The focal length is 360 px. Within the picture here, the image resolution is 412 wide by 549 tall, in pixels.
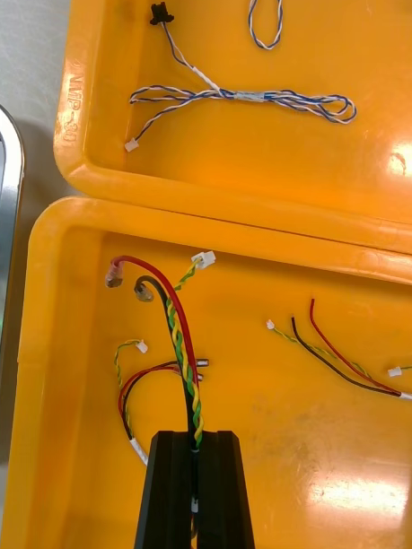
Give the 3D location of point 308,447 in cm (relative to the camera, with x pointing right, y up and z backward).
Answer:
(7.6, -12.8, -26.5)

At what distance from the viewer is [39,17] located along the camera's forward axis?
220mm

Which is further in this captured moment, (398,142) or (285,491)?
(285,491)

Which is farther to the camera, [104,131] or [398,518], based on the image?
[398,518]

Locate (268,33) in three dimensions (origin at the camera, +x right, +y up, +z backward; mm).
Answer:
(39, 151, -219)

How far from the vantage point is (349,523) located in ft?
0.906

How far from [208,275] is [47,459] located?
0.153 meters

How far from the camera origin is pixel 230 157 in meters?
0.232

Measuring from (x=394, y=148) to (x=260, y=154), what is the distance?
3.43 inches

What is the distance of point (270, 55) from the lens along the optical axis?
221 mm

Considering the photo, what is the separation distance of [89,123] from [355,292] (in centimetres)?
19.8

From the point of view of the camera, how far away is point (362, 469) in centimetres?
26.8

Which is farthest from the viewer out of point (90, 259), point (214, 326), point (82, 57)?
point (214, 326)

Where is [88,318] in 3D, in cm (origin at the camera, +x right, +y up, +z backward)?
(-8.2, -3.1, -24.4)

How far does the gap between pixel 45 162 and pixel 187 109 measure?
4.02 inches

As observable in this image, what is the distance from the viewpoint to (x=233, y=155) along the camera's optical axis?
0.760 feet

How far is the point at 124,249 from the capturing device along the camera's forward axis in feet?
0.795

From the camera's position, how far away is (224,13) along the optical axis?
0.713 feet

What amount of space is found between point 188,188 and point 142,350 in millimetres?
126

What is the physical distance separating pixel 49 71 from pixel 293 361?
0.257m

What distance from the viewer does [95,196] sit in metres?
0.173

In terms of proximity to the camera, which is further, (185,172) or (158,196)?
(185,172)

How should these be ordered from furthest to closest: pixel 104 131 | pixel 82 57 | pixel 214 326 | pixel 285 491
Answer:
1. pixel 285 491
2. pixel 214 326
3. pixel 104 131
4. pixel 82 57
